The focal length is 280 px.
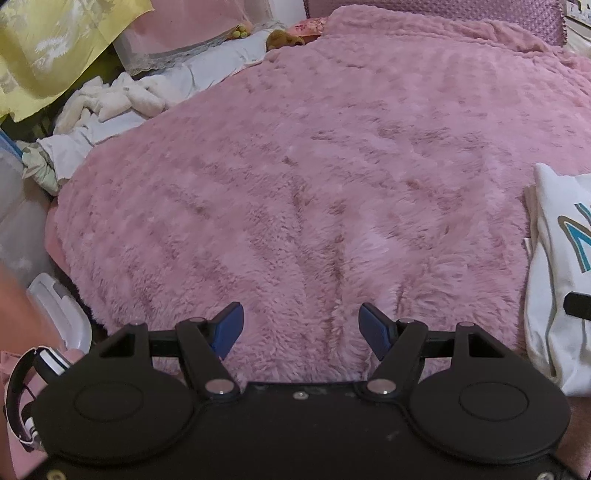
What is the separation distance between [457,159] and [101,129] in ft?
3.594

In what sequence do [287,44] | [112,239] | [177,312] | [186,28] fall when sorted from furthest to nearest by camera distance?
[287,44], [186,28], [112,239], [177,312]

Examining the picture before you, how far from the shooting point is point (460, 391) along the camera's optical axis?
5.2cm

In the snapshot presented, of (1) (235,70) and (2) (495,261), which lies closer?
(2) (495,261)

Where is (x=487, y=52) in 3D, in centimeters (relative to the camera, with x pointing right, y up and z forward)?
(79.5, 81.5, 78.8)

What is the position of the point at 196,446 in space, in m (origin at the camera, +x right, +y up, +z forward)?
(-0.021, -0.040, 0.040)

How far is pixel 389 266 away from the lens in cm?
27.5

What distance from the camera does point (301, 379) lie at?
0.243 m

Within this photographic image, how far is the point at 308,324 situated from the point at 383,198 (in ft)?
0.616

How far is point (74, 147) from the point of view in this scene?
66.6 cm

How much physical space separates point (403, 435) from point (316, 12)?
2327 mm

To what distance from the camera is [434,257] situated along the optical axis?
26.6cm

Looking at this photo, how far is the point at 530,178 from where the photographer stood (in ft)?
1.032

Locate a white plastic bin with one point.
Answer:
(55,306)

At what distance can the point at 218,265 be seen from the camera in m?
0.337

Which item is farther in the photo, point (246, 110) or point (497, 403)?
point (246, 110)

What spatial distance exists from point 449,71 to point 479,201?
62.7 centimetres

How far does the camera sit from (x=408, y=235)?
301 mm

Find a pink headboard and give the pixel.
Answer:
(424, 11)
